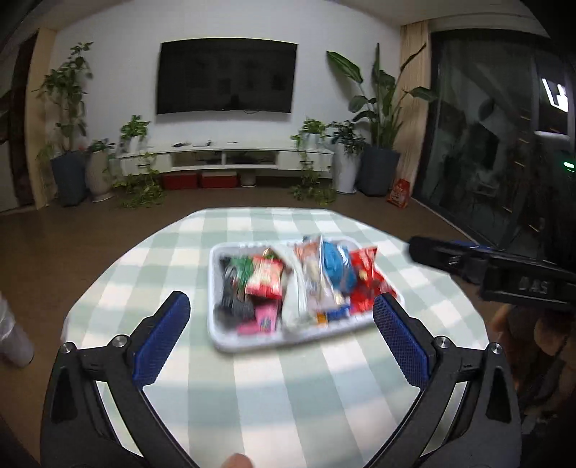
Prompt: I want to know how far the spot at pixel (260,277) is from the camera. (Unit: mm) Roughly is fine.
Response: I'd say 281mm.

Prompt: Tell me the distance between the spot at pixel (315,360) and the spot at pixel (419,194). (Unit: mm) Roughly is fine.
Response: Roughly 2954mm.

Prompt: Give a pixel on the tray, and its distance along the optical axis in mm.
Response: (252,344), 220mm

